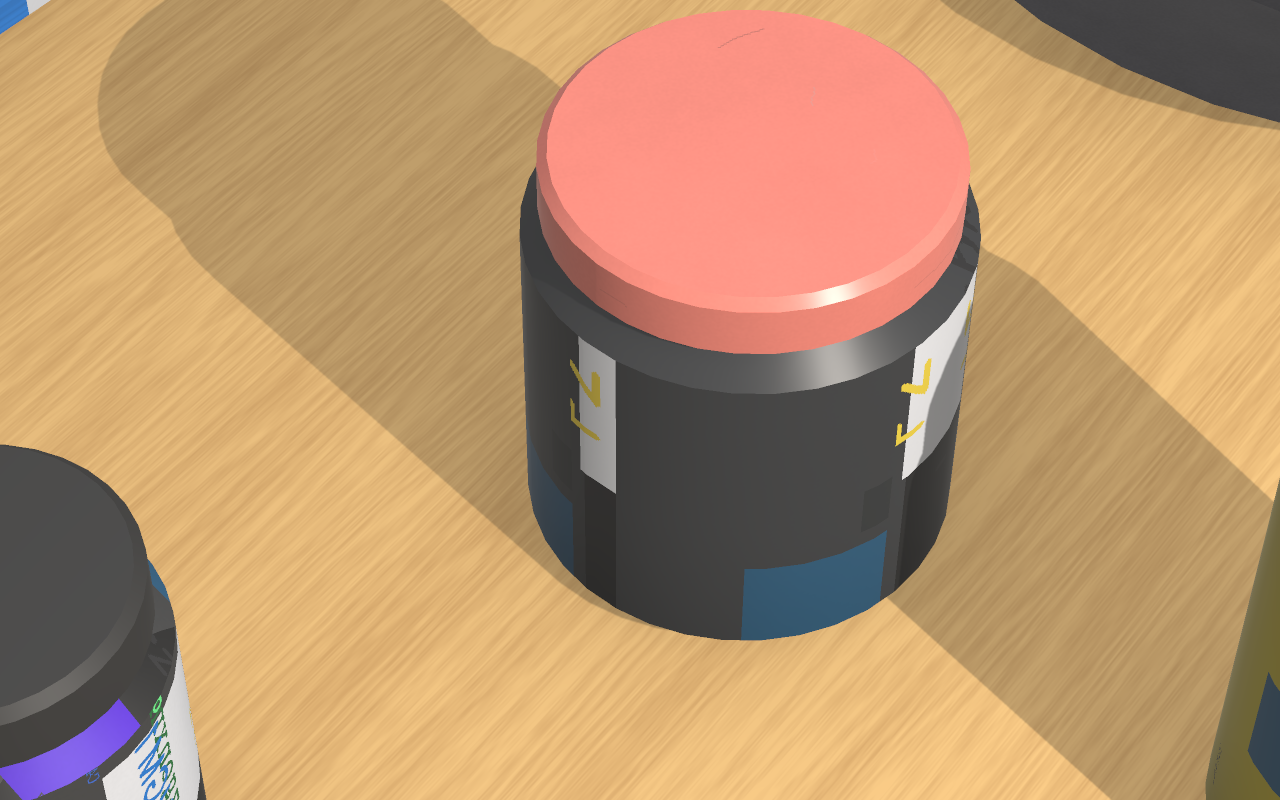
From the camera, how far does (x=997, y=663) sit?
0.63 meters

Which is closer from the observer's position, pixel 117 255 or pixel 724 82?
pixel 724 82

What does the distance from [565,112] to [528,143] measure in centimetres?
14.1

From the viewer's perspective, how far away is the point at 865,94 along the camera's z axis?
0.59m

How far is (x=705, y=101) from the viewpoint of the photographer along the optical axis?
58.9 cm

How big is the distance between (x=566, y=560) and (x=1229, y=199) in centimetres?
19.1

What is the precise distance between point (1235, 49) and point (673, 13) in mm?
136

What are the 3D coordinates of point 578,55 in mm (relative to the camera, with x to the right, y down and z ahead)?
(-15, -84, 748)

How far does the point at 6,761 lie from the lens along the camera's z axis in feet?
1.63

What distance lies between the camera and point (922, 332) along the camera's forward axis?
0.57m

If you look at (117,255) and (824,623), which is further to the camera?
(117,255)

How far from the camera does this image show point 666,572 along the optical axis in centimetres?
61.1

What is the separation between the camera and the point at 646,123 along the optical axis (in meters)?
0.58

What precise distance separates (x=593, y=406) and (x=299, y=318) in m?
0.12

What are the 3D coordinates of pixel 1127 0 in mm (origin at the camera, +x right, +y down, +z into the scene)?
(118, -96, 743)

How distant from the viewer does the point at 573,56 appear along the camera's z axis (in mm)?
747
